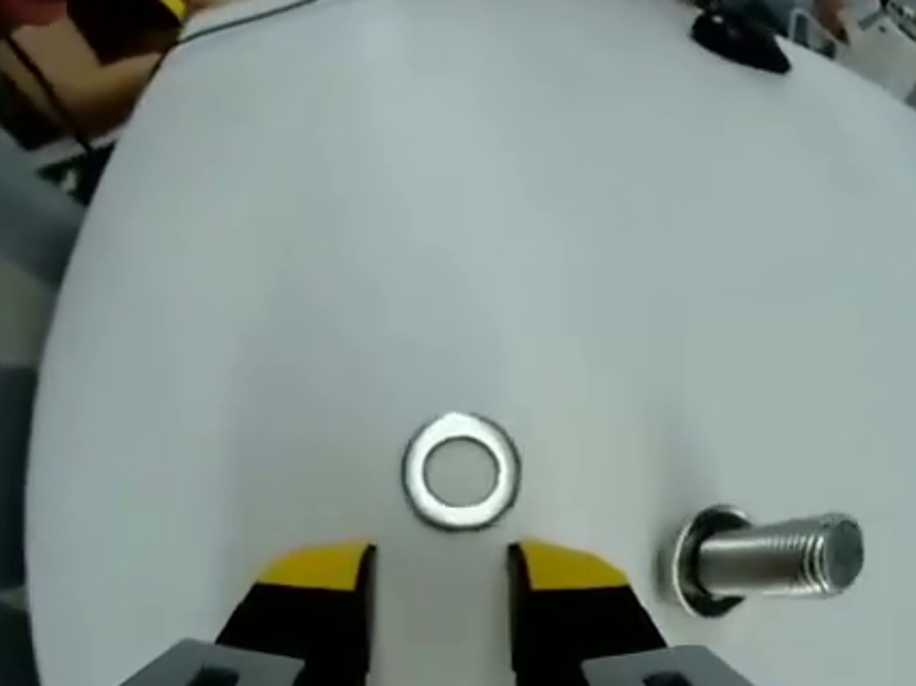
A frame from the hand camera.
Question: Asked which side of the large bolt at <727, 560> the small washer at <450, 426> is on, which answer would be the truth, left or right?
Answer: left

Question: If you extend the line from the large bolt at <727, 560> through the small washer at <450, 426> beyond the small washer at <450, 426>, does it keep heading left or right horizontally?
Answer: left

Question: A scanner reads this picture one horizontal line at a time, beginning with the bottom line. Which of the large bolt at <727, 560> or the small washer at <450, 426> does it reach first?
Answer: the large bolt

